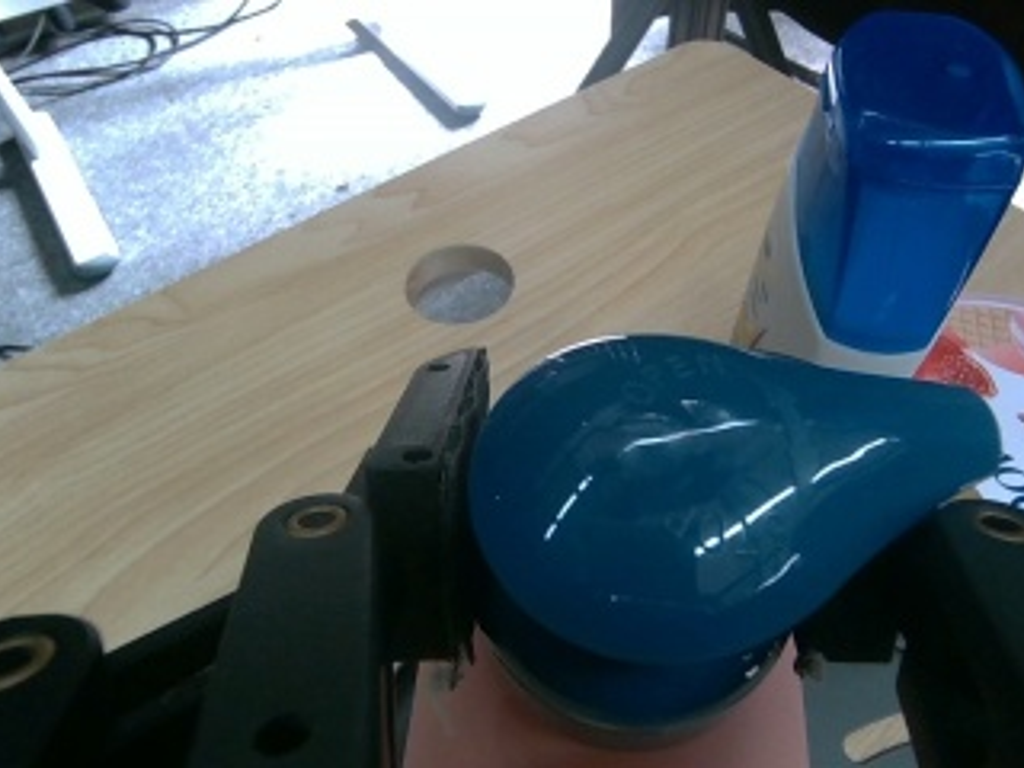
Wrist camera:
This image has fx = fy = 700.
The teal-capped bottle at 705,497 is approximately 0.049 metres in width.
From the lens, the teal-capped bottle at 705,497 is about 0.072 metres away.
